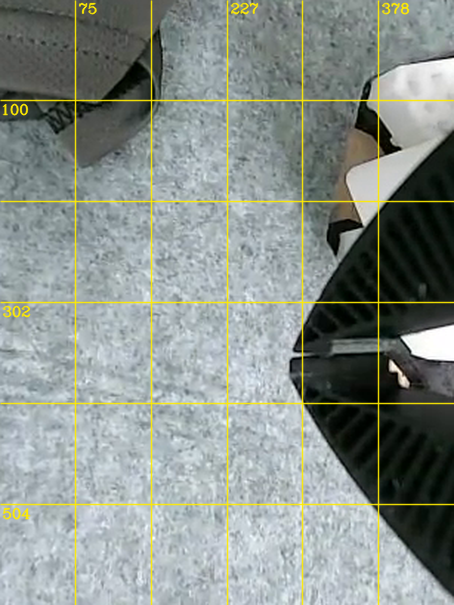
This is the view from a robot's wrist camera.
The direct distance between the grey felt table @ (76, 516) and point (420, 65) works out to 179 mm.
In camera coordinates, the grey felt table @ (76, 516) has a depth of 182 mm.
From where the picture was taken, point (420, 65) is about 229 mm away.
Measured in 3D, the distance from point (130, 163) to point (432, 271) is 120 mm.
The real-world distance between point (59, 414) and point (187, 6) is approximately 125 mm.
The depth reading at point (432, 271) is 93 mm.
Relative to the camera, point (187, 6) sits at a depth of 203 mm.
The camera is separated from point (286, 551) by 214 mm.
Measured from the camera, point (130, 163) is 193 mm away.
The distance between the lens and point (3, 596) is 173 mm.
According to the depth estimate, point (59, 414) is 181 mm from the camera.
